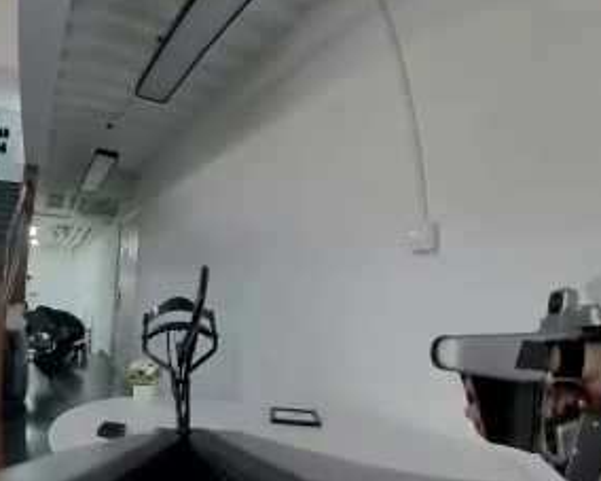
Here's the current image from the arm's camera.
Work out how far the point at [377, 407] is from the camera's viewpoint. About 107 centimeters.
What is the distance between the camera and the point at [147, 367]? About 86 centimeters.
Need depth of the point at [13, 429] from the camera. About 142 centimeters.
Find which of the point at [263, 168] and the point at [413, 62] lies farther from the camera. The point at [263, 168].
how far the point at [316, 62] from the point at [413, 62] About 54 centimeters.
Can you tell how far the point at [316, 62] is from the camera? About 155 centimeters.
